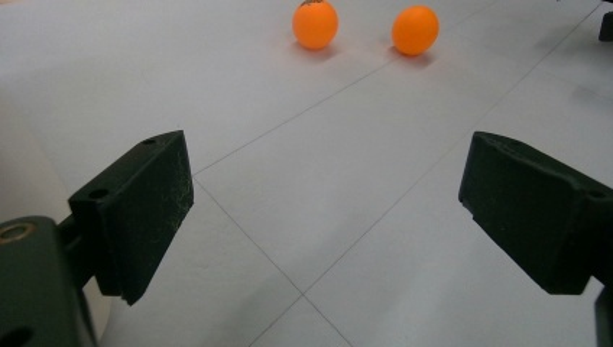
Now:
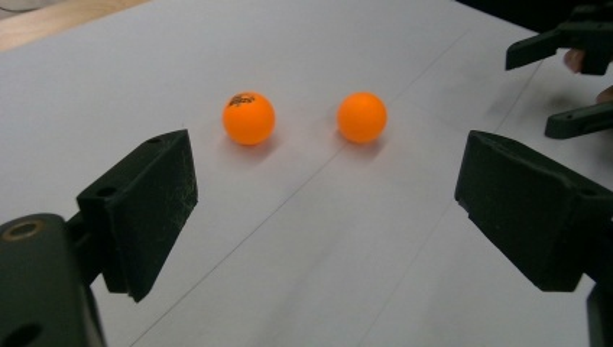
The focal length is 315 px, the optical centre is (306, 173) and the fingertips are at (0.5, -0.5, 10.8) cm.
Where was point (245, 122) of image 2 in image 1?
[311, 24]
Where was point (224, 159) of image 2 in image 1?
[289, 61]
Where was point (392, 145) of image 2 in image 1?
[440, 62]
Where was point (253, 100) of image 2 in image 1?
[321, 1]
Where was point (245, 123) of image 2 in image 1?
[311, 25]
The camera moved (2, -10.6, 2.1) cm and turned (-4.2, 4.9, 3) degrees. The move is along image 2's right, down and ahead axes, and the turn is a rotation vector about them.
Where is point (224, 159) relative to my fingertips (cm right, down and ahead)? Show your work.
In image 1: (289, 61)
Lens distortion: small
Corrected for the turn = (289, 61) rotated by (4.2, -4.9, -3) degrees = (254, 35)
Parallax in y = 35 - 159 = -124 px
Pixels from centre = 35 - 173 = -138 px
Depth = (focal length × move down - pixels from centre × move ahead) / parallax = (315 × (-10.6) - (-138) × 2.1) / (-124) = (-3339 - (-289.8)) / (-124) = -3049.2 / (-124) = 24.6 cm
Right of the camera = (x - centre x) × depth / focal length = (224 - 306) × 24.6 / 315 = -6.4 cm
Down from the camera = (y - centre y) × depth / focal length = (159 - 173) × 24.6 / 315 = -1.1 cm
From the fingertips = (right, down, depth) - fingertips = (-6.4, -1.1, 24.6) - (0.5, -0.5, 10.8) = (-6.9, -0.6, 13.8) cm
Between the fingers? no
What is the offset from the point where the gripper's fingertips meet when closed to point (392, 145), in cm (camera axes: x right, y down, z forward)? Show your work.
In image 1: (440, 62)
Lens distortion: small
Corrected for the turn = (440, 62) rotated by (4.2, -4.9, -3) degrees = (406, 33)
Parallax in y = 33 - 145 = -112 px
Pixels from centre = 33 - 173 = -140 px
Depth = (focal length × move down - pixels from centre × move ahead) / parallax = (315 × (-10.6) - (-140) × 2.1) / (-112) = (-3339 - (-294)) / (-112) = -3045 / (-112) = 27.2 cm
Right of the camera = (x - centre x) × depth / focal length = (392 - 306) × 27.2 / 315 = 7.4 cm
Down from the camera = (y - centre y) × depth / focal length = (145 - 173) × 27.2 / 315 = -2.4 cm
From the fingertips = (right, down, depth) - fingertips = (7.4, -2.4, 27.2) - (0.5, -0.5, 10.8) = (6.9, -1.9, 16.4) cm
Between the fingers? no
